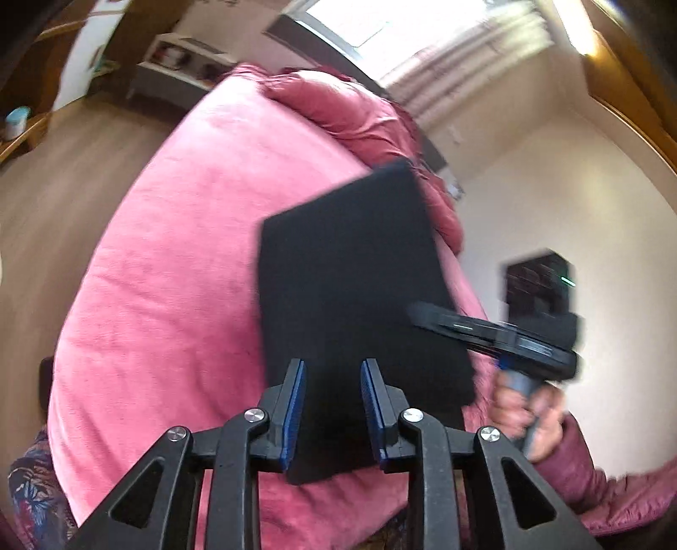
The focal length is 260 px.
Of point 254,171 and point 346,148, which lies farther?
point 346,148

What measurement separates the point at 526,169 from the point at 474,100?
0.939 m

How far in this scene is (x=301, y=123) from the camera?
787mm

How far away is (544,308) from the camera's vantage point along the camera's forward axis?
184 mm

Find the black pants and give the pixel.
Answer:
(355, 296)

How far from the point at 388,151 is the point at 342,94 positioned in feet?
1.236

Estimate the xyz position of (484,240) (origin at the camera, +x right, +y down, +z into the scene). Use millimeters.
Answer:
(1476, -513, 2164)

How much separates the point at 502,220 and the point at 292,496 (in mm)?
2704

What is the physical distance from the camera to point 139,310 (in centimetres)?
16.8

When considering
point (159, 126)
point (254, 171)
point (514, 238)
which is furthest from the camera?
point (514, 238)

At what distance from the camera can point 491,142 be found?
2.018 m

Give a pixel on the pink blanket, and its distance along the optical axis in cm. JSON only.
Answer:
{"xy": [169, 275], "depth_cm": 20.4}

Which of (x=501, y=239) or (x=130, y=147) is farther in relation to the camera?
(x=501, y=239)

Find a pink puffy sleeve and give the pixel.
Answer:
[592,470]

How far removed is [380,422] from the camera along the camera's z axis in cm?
7.8

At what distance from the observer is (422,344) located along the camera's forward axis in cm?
17.3

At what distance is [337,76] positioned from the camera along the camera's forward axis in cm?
122.6

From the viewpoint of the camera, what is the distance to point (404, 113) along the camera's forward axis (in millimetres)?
1596

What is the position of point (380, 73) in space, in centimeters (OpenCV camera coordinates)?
(37.1, -165.0, 140.3)

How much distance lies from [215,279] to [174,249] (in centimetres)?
5.3
